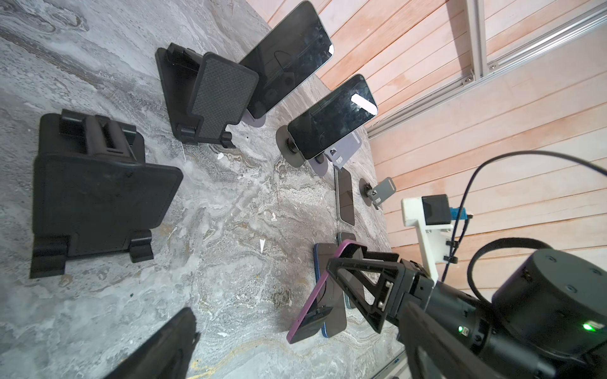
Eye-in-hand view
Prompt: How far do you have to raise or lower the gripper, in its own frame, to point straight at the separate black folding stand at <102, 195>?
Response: up: 29 millimetres

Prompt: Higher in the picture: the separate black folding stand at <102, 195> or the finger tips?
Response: the separate black folding stand at <102, 195>

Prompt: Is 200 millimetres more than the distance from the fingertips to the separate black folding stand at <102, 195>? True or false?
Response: true

